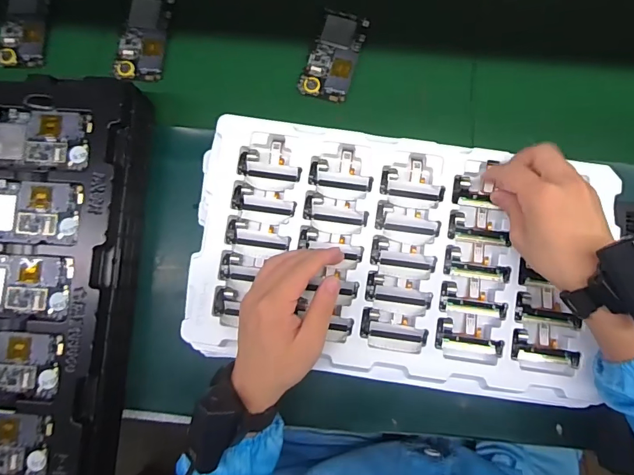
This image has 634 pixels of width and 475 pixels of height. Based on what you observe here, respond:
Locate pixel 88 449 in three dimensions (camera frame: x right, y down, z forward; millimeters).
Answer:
(-236, 222, 458)

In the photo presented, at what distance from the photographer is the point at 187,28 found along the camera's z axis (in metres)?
0.578

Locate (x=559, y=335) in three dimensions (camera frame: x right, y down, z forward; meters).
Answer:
(0.250, 0.101, 0.411)

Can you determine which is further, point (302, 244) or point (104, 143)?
point (104, 143)

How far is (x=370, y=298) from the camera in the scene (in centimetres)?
43.0

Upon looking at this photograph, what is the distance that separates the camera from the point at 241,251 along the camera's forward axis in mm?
457

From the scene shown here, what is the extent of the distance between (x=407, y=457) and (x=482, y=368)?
0.145m

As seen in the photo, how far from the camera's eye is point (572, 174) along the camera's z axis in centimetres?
34.8

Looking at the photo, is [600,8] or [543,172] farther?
[600,8]

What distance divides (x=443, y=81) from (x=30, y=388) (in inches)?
23.74

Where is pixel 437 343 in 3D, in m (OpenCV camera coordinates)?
(0.123, 0.108, 0.417)

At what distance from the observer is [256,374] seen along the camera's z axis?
0.373m

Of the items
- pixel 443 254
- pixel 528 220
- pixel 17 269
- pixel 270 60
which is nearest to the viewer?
pixel 528 220

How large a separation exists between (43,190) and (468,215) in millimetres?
468

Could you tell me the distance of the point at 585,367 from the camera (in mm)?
389

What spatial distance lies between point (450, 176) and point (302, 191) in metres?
0.158

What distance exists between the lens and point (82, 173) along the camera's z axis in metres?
0.491

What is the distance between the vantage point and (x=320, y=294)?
0.382m

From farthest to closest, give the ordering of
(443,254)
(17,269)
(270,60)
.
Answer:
(270,60) → (17,269) → (443,254)

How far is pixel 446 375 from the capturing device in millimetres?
406

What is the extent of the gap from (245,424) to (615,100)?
60.8 cm

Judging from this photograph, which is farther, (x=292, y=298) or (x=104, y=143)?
(x=104, y=143)

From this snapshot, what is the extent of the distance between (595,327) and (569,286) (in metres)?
0.040
